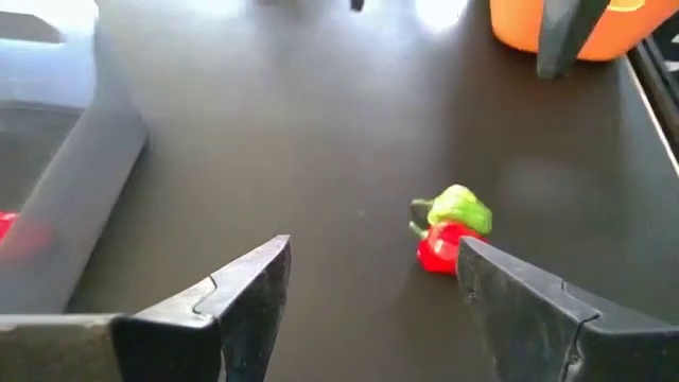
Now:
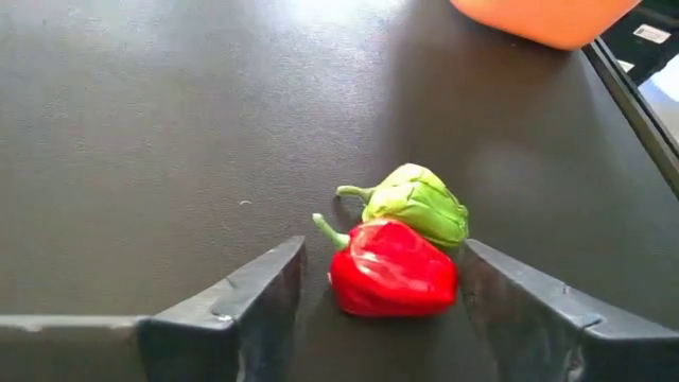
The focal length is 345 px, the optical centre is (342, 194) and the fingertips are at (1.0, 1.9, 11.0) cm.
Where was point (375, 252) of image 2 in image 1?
[443, 239]
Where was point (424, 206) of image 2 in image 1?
[463, 212]
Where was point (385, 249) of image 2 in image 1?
[449, 237]
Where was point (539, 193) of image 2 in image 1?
[557, 196]
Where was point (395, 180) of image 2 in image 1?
[445, 197]
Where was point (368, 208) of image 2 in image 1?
[430, 214]
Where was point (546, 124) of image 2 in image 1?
[572, 137]
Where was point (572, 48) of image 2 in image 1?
[609, 58]
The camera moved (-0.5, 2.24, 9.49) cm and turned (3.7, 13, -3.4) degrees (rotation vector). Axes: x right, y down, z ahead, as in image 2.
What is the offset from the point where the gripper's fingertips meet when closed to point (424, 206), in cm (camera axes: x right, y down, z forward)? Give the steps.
Same point in image 1: (463, 212)
Lens distortion: small
With the camera's turn undone = (463, 212) rotated by (-3.7, -13, 3.4) degrees = (379, 238)
Disparity in x = 379 − 424 = -45 px
Pixels from centre = 379 − 342 = 37 px
Depth = (focal length × move right − pixels from centre × move ahead) ÷ disparity = (345 × (-0.5) − 37 × 9.49) ÷ (-45) = (-172.5 − 351.13) ÷ (-45) = -523.63 ÷ (-45) = 11.6 cm
Right of the camera = (x − centre x) × depth ÷ focal length = (424 − 342) × 11.6 ÷ 345 = 2.8 cm
Down from the camera = (y − centre y) × depth ÷ focal length = (206 − 194) × 11.6 ÷ 345 = 0.4 cm
From the fingertips = (right, down, depth) − fingertips = (2.8, 0.4, 11.6) − (1.0, 1.9, 11.0) = (1.8, -1.5, 0.6) cm
Between the fingers? maybe
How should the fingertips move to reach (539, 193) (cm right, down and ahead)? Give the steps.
Same point in image 1: (557, 196)
Lens distortion: small
With the camera's turn undone = (557, 196) rotated by (-3.7, -13, 3.4) degrees = (460, 226)
Disparity in x = 460 − 539 = -79 px
Pixels from centre = 460 − 342 = 118 px
Depth = (focal length × move right − pixels from centre × move ahead) ÷ disparity = (345 × (-0.5) − 118 × 9.49) ÷ (-79) = (-172.5 − 1119.82) ÷ (-79) = -1292.32 ÷ (-79) = 16.4 cm
Right of the camera = (x − centre x) × depth ÷ focal length = (539 − 342) × 16.4 ÷ 345 = 9.4 cm
Down from the camera = (y − centre y) × depth ÷ focal length = (193 − 194) × 16.4 ÷ 345 = 0.0 cm
From the fingertips = (right, down, depth) − fingertips = (9.4, 0.0, 16.4) − (1.0, 1.9, 11.0) = (8.4, -1.9, 5.4) cm
Between the fingers? no
